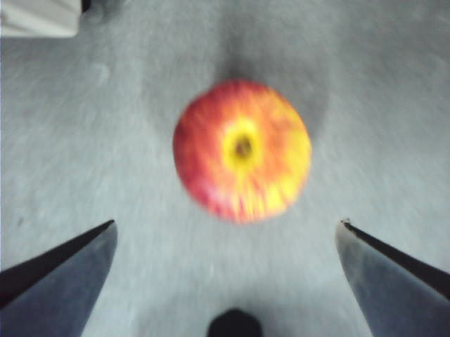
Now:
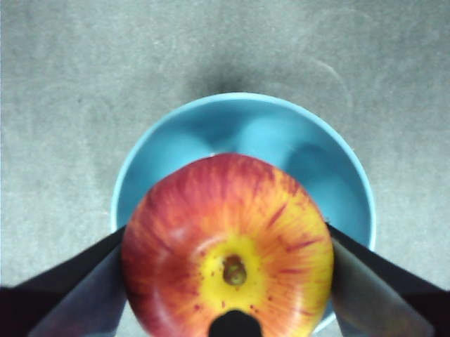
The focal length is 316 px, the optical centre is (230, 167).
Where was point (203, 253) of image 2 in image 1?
moved
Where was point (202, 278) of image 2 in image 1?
moved
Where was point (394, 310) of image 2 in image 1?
on the gripper
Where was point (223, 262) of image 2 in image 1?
moved
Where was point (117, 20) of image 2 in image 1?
[164, 246]
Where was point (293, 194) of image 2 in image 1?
moved
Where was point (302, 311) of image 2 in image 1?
moved
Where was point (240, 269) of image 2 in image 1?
moved
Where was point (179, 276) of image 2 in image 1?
moved
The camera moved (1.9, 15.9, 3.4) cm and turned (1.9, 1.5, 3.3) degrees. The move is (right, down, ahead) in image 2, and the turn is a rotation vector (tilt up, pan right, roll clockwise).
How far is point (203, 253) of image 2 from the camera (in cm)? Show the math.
Same point in image 1: it moved, so can't triangulate
Depth by eye: about 8.8 cm
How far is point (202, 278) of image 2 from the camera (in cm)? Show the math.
Same point in image 1: it moved, so can't triangulate
Depth by eye: about 8.8 cm
